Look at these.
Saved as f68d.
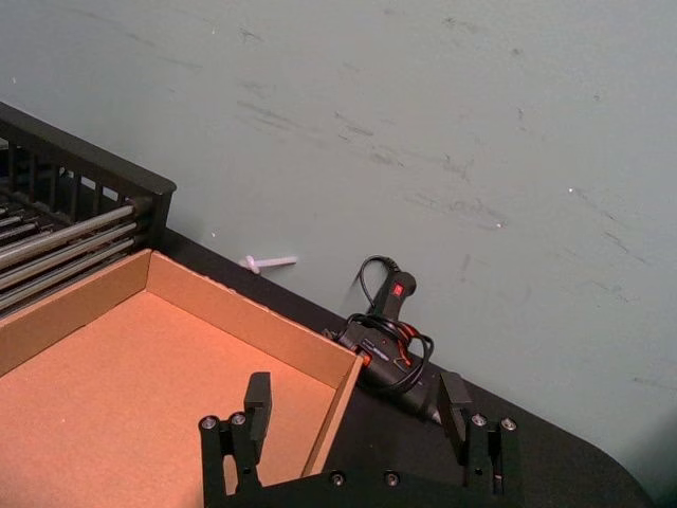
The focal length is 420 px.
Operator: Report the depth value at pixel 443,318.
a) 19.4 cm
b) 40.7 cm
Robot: b
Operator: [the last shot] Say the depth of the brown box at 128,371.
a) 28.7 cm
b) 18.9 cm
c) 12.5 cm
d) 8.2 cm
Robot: a
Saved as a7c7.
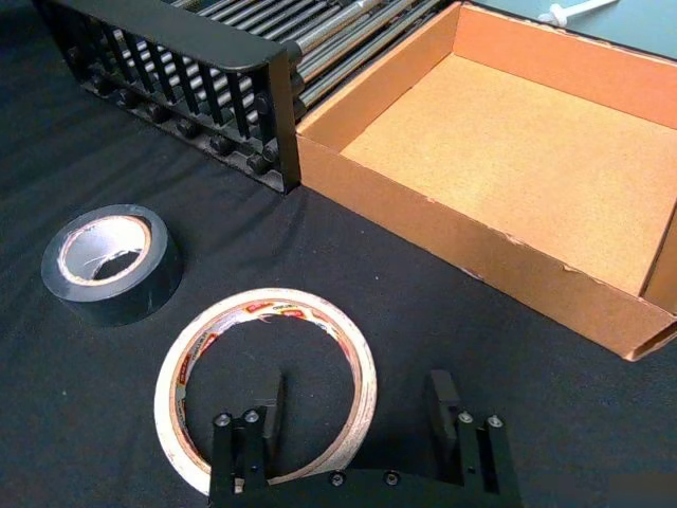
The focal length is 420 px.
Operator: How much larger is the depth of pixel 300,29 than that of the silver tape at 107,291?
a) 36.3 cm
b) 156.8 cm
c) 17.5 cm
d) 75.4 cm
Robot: c
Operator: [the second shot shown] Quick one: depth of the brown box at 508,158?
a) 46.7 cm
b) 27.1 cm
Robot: b
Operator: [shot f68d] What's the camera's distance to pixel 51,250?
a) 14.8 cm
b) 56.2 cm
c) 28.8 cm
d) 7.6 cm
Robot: c
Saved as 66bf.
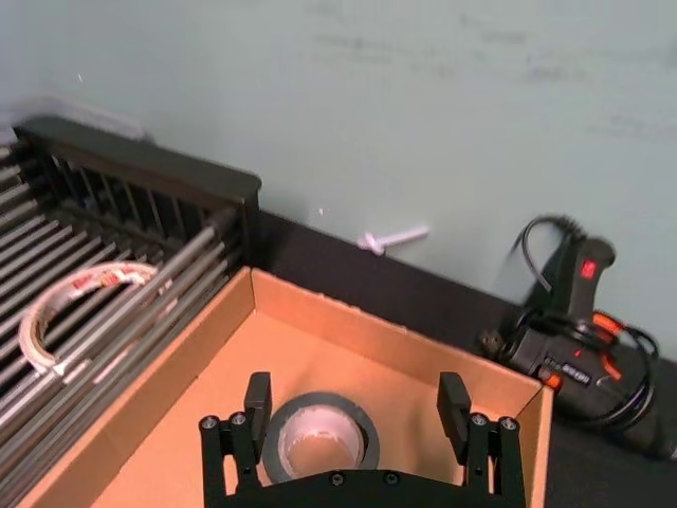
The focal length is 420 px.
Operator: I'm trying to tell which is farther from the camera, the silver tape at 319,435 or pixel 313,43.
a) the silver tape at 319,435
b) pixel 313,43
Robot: b
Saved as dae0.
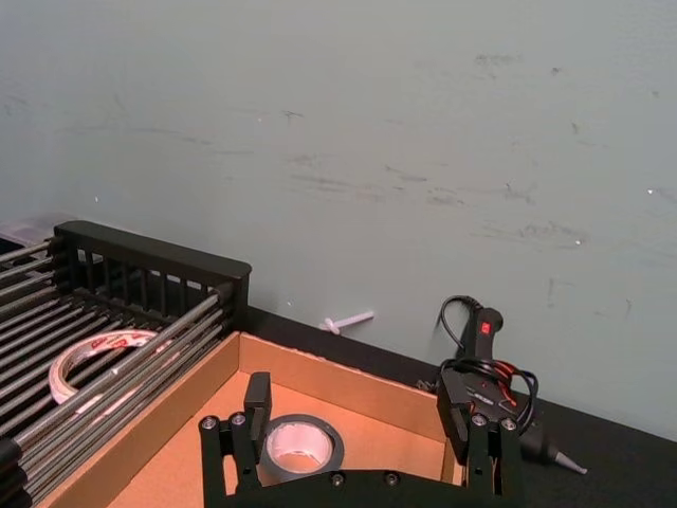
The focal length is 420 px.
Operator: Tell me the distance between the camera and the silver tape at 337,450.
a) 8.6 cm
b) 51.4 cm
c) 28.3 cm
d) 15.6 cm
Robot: c
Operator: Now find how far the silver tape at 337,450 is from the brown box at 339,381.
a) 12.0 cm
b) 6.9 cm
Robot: b
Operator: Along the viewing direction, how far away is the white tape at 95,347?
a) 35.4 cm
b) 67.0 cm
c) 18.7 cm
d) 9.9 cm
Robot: a
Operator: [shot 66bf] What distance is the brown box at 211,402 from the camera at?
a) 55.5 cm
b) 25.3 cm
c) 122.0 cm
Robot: b
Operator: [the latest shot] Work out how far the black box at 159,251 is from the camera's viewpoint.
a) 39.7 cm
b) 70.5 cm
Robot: a
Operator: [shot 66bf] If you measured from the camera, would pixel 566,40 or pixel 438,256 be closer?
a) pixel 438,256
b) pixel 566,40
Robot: b
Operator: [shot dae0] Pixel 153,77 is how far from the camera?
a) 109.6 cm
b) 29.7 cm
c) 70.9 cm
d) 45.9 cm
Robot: d
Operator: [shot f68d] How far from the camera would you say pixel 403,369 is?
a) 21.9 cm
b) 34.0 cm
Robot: b
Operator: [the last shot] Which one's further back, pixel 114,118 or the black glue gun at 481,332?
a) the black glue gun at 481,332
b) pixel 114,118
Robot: b
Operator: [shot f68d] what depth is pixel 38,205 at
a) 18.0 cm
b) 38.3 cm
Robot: b
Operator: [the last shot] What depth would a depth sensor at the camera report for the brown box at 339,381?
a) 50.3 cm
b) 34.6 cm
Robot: b
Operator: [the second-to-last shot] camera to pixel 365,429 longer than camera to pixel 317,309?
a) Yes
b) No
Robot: b
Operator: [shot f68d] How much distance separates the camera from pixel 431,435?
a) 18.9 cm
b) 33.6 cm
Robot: b
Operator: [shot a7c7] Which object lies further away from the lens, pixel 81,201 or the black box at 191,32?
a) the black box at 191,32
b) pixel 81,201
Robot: b
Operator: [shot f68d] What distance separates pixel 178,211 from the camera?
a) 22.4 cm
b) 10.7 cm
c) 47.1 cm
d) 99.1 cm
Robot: c
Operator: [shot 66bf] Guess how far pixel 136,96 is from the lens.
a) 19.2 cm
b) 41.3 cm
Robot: b
